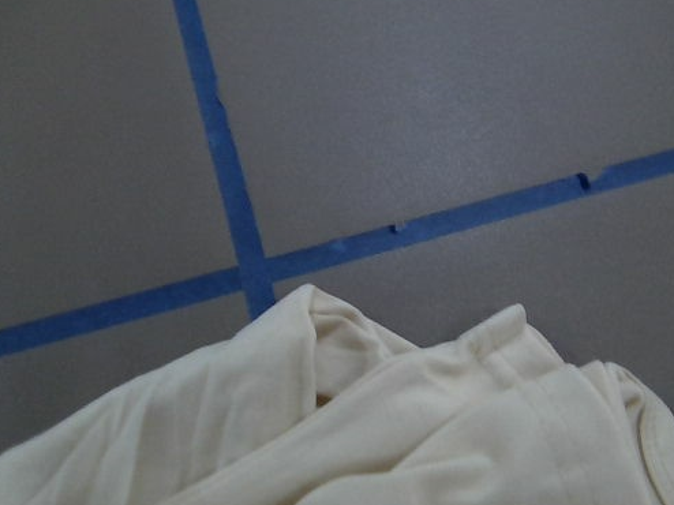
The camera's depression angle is 62 degrees.
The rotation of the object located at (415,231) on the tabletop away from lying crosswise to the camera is 15 degrees.
